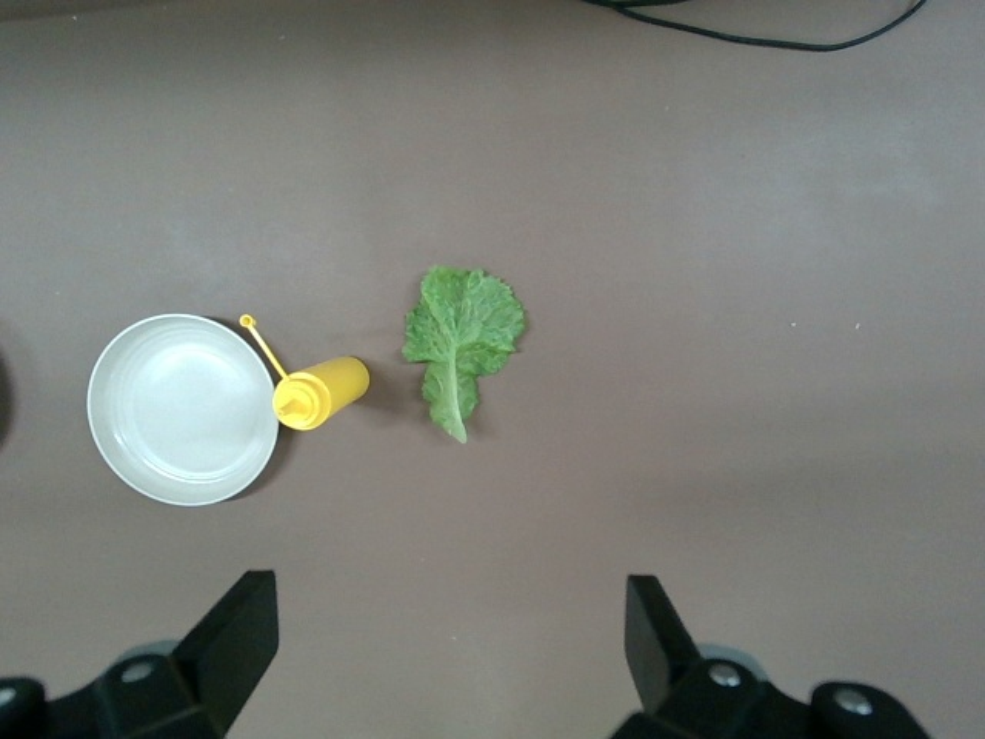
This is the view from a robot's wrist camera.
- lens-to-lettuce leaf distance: 0.589 m
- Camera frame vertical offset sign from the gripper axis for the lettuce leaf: Up
